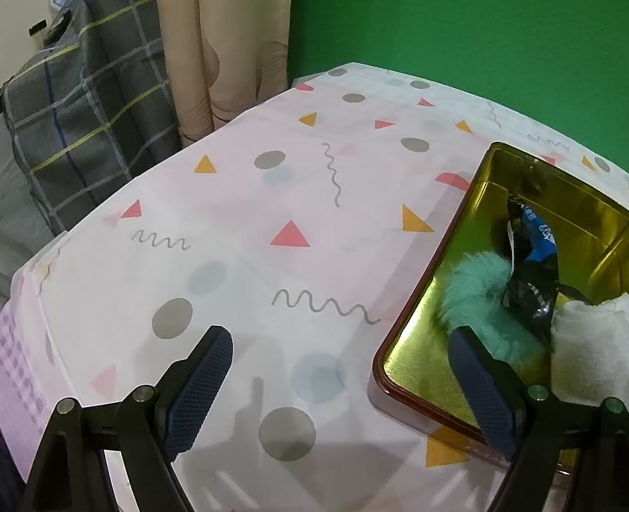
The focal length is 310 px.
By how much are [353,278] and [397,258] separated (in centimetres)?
3.6

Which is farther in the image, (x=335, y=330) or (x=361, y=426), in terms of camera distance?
(x=335, y=330)

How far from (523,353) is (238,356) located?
0.167 metres

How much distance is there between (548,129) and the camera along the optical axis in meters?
0.326

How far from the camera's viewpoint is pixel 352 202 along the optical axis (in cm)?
24.9

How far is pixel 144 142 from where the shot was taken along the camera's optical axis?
595mm

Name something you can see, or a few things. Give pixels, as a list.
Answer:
- gold tin tray (605, 227)
- white rolled towel (594, 351)

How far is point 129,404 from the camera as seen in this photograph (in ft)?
0.217

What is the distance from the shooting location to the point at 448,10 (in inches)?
12.66

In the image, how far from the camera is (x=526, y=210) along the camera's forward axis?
187 mm

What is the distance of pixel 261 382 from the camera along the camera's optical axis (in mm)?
165

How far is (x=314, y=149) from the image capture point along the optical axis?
0.300m

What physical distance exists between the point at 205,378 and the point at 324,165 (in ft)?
0.767

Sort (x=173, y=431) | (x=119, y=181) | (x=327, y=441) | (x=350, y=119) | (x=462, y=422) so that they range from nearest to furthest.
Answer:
(x=173, y=431)
(x=462, y=422)
(x=327, y=441)
(x=350, y=119)
(x=119, y=181)

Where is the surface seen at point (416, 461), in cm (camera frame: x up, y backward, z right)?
(-11.1, -13.1, 5.2)

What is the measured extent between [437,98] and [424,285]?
358mm

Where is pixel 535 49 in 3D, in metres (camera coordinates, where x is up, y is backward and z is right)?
(0.295, -0.275, 0.310)
